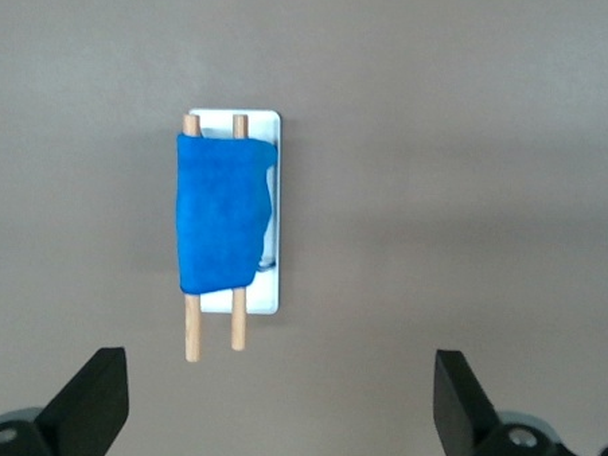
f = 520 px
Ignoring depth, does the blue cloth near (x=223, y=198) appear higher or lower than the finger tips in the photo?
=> higher
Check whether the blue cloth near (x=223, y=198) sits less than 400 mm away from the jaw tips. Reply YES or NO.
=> YES
